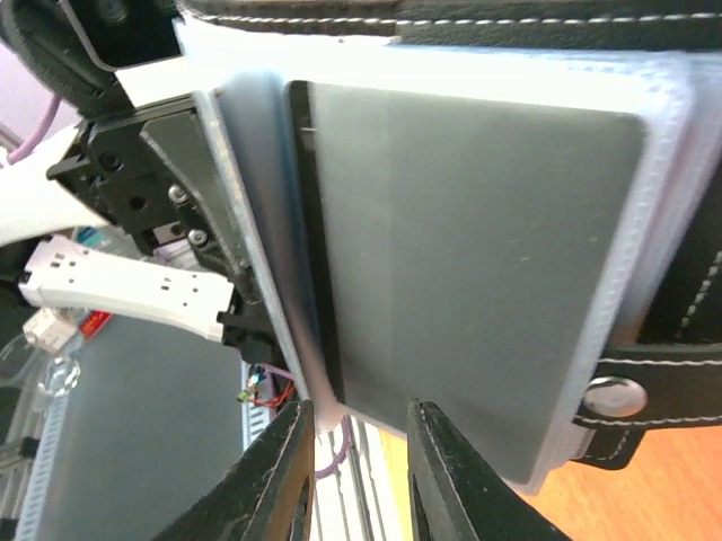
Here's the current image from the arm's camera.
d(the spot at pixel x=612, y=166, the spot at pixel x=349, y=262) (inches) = 2.1
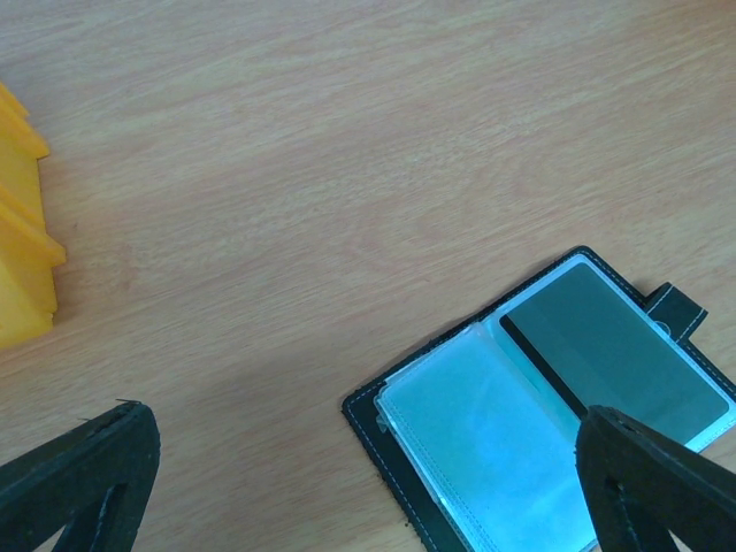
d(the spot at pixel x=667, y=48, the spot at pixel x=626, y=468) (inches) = 14.0
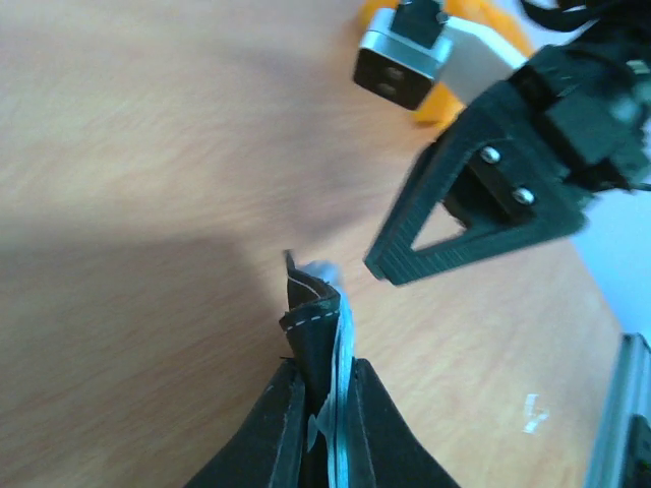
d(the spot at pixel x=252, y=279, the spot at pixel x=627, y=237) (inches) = 25.5
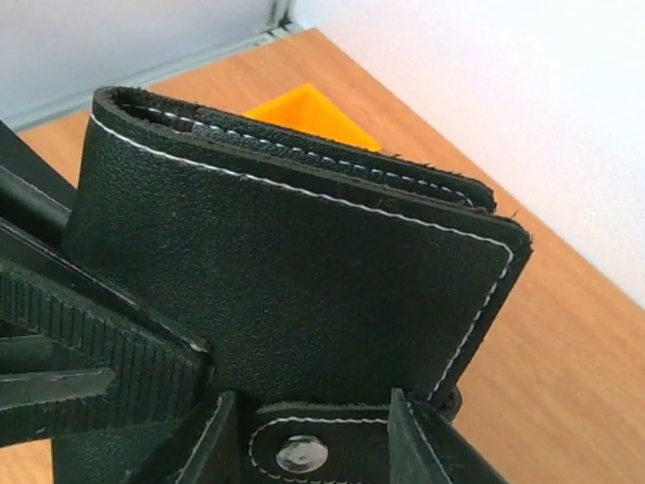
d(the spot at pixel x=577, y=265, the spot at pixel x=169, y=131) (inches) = 25.6
